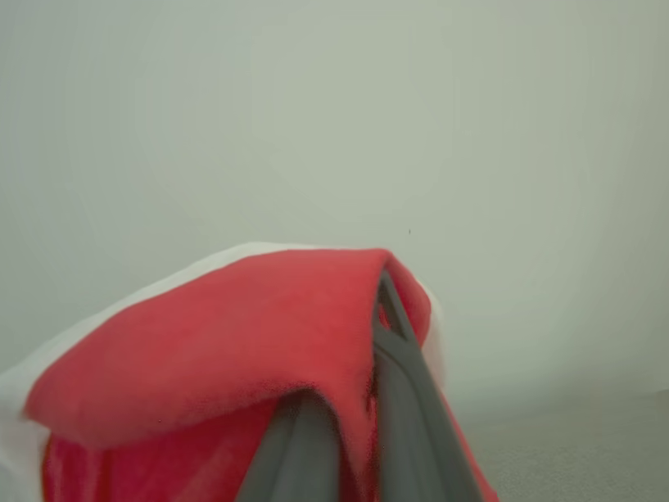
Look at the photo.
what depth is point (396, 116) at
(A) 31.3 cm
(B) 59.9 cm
B

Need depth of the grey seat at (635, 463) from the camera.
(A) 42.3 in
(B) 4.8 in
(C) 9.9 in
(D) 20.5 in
D

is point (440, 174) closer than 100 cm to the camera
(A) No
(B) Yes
B

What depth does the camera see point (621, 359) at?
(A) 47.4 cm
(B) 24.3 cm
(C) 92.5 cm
C

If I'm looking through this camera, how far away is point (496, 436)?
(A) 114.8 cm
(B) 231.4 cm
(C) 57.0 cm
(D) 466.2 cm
C

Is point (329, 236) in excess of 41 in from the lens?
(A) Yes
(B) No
B

